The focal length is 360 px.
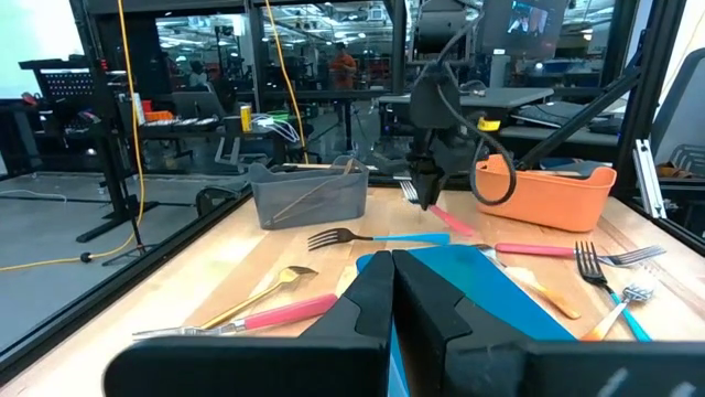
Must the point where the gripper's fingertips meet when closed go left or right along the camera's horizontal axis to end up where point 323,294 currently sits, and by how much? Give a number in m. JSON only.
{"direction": "left", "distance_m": 0.047}

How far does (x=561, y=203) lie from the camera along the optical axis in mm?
526

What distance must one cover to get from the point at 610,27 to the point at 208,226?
163.83 inches

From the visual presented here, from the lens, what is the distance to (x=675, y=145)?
3.759 ft

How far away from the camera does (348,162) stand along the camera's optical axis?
0.649 m

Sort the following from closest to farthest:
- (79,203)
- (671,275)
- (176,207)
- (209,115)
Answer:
(671,275)
(209,115)
(176,207)
(79,203)

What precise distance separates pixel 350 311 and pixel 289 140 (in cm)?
219.8

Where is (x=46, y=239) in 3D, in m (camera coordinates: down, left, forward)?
(0.271, 2.252, 2.571)

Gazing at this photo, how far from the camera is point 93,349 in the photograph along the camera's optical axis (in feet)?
1.089

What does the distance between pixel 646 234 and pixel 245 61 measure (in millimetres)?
3628

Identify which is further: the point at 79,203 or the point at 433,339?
the point at 79,203

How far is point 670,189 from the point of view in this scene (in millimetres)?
670

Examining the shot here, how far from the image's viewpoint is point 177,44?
3467 millimetres

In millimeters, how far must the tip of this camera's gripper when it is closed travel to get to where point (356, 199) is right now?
493

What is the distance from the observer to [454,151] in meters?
0.470

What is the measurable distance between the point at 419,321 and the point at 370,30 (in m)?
3.770

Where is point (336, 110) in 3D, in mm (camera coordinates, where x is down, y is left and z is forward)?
(-902, 189, 3510)

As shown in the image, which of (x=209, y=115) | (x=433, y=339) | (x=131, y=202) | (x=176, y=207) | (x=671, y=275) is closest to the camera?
(x=433, y=339)

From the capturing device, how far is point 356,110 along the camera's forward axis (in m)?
3.484

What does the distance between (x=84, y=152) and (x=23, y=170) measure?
2.221 ft

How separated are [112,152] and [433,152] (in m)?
2.792

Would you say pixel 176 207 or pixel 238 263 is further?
pixel 176 207

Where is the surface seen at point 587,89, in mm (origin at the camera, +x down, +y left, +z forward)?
(-1054, -2169, 3303)

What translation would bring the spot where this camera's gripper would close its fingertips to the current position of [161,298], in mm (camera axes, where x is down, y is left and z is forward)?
(90, 233, 296)

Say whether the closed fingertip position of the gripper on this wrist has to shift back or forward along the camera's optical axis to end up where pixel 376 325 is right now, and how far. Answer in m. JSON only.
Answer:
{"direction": "back", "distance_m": 0.048}

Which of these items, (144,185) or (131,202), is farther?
(144,185)

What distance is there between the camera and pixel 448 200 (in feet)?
2.240
